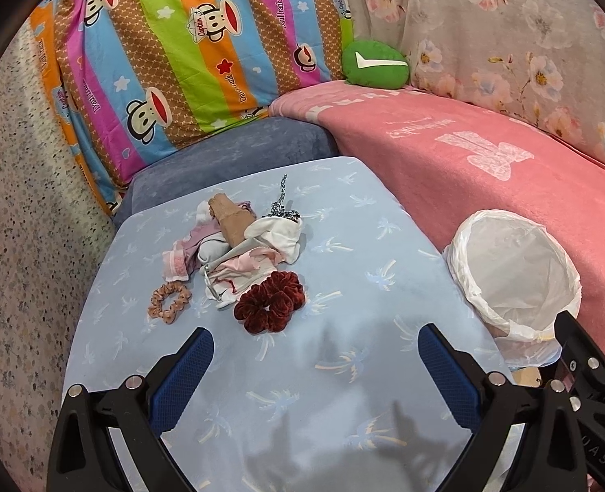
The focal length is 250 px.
Question: In terms of distance to the camera, which is greater: pixel <288, 168> or the small peach scrunchie seen at <169, 302>? Reply in plain English.
Answer: Pixel <288, 168> is deeper.

Question: From where this photo was taken, how far away is the light blue palm-print cloth seen at <352, 274>? Reply in plain English.
Answer: It's about 32.1 cm away.

Question: Tell me the distance from the viewpoint to the green plush seen at <374, 63>. Reply in plain English.
Answer: The camera is 96.7 cm from the green plush seen at <374, 63>.

Question: Which is closest to the camera between pixel <142, 196> and the pink blanket seen at <474, 172>? Reply in plain English.
Answer: The pink blanket seen at <474, 172> is nearer the lens.

Question: Which of pixel <146, 305> or the dark red velvet scrunchie seen at <270, 302> is the shorter distance from the camera? Reply in plain English.
Answer: I'd say the dark red velvet scrunchie seen at <270, 302>.

